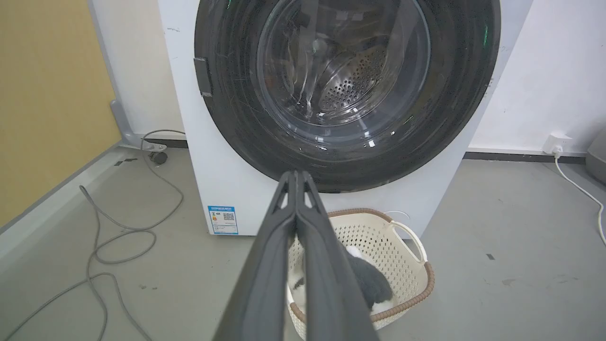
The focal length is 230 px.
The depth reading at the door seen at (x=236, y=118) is seventeen inches.
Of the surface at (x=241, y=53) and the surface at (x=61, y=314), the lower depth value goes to the surface at (x=241, y=53).
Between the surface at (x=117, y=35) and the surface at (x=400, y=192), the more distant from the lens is the surface at (x=117, y=35).
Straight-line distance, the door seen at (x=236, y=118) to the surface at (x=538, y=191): fifty inches.
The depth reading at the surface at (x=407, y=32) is sixteen inches.
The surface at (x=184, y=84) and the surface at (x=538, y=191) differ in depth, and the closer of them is the surface at (x=184, y=84).
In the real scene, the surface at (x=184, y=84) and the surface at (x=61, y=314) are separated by twenty-four inches, point to point.
